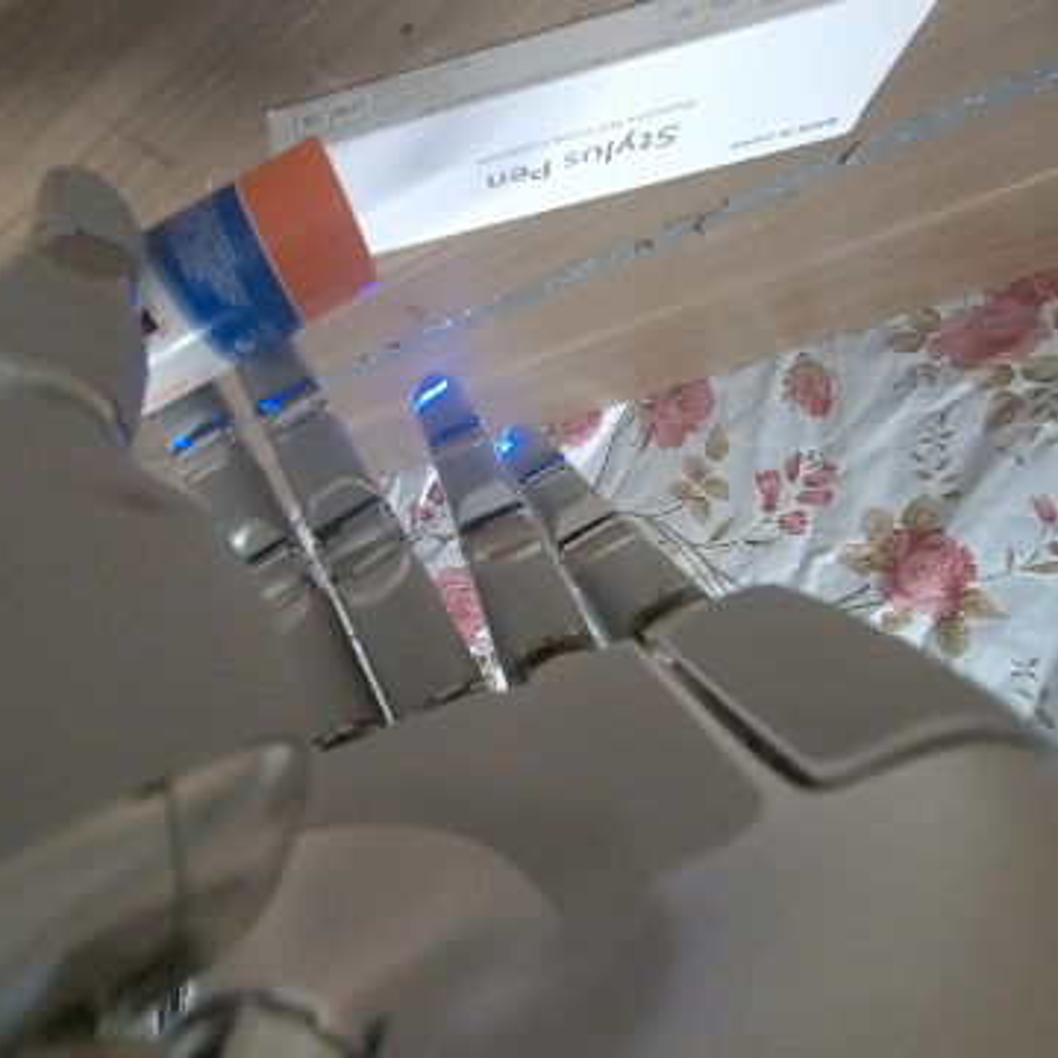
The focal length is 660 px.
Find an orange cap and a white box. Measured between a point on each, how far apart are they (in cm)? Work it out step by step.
Orange cap: at (301, 210), depth ≈ 12.0 cm
White box: at (677, 86), depth ≈ 19.0 cm
Gap across the image ≈ 11.5 cm
Depth gap = 19.0 − 12.0 = 7.0 cm
Total distance = √(gap across the image² + depth gap²) = √(11.5² + 7.0²) = 13.5 cm
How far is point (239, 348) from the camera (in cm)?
13.0
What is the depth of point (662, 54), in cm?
17.9
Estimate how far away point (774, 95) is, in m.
0.200
